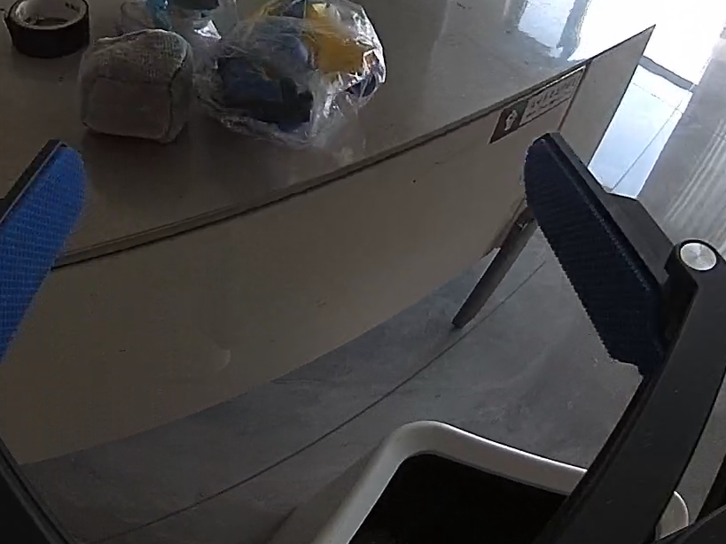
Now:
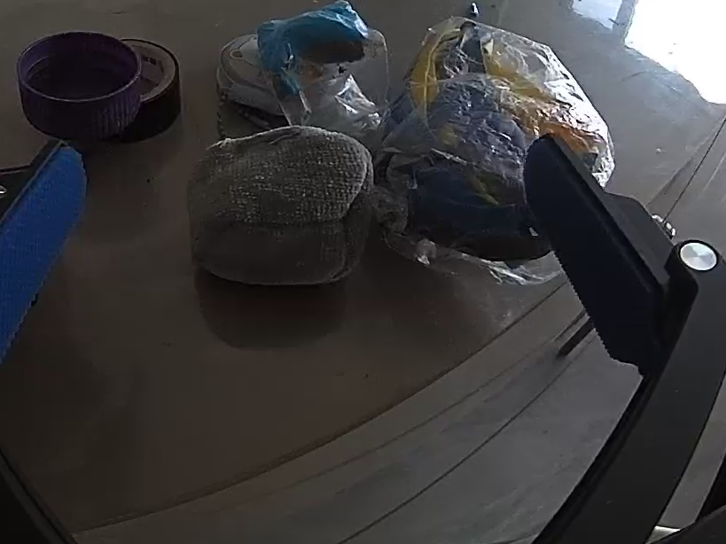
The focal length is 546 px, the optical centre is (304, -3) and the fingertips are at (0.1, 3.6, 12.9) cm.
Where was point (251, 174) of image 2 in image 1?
[113, 50]
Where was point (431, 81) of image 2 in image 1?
[258, 20]
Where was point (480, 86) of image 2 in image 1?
[290, 22]
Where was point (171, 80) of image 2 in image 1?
[82, 17]
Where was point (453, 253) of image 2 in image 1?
[246, 119]
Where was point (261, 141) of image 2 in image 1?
[125, 38]
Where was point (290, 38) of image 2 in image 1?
out of view
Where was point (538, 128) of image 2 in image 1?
[318, 44]
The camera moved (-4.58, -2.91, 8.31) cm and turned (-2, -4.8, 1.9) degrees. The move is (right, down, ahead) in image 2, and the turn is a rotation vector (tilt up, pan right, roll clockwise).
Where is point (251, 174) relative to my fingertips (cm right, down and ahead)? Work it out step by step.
Same point in image 1: (113, 50)
Lens distortion: small
Without the rotation = (113, 50) rotated by (2, 4.8, -1.9) degrees = (165, 35)
Shift in y = 35 - 174 = -139 px
Pixels from centre = 35 - (-3) = 38 px
Depth = (focal length · move down - pixels from centre · move ahead) / shift = (546 · (-2.91) - 38 · 8.31) / (-139) = (-1588.86 - 315.78) / (-139) = -1904.64 / (-139) = 13.7 cm
Right of the camera ≈ -1.4 cm
Down from the camera ≈ 4.6 cm
From the fingertips = (right, down, depth) - fingertips = (-1.4, 4.6, 13.7) - (0.1, 3.6, 12.9) = (-1.5, 1.0, 0.8) cm
Is that point where the fingertips would close? maybe
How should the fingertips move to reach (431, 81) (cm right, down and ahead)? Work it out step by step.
Same point in image 1: (258, 20)
Lens distortion: small
Without the rotation = (258, 20) rotated by (2, 4.8, -1.9) degrees = (304, 2)
Shift in x = 304 - 431 = -127 px
Pixels from centre = 304 - 304 = 0 px
Depth = (focal length · move right - pixels from centre · move ahead) / shift = (546 · (-4.58) - 0 · 8.31) / (-127) = (-2500.68 - 0) / (-127) = -2500.68 / (-127) = 19.7 cm
Right of the camera = (x - centre x) · depth / focal length = (431 - 304) · 19.7 / 546 = 4.6 cm
Down from the camera = (y - centre y) · depth / focal length = (81 - (-3)) · 19.7 / 546 = 3.0 cm
From the fingertips = (right, down, depth) - fingertips = (4.6, 3.0, 19.7) - (0.1, 3.6, 12.9) = (4.5, -0.6, 6.8) cm
Is that point where the fingertips would close? no
